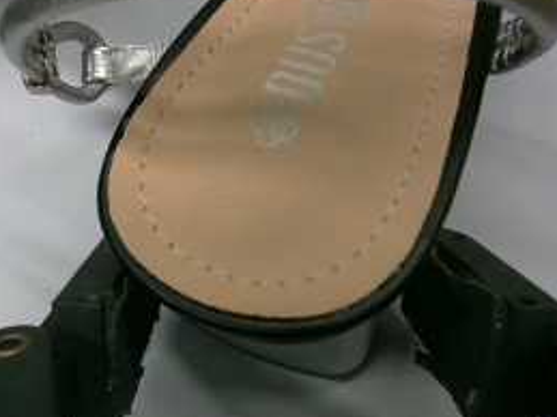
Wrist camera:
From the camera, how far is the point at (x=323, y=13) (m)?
~0.089 meters
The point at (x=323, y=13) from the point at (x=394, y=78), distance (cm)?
~2.1 centimeters
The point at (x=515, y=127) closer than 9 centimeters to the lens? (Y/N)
N
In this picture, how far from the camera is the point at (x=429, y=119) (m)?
~0.075 meters
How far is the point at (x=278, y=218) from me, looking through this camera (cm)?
~6.9 centimeters
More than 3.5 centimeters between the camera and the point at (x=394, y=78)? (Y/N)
Y
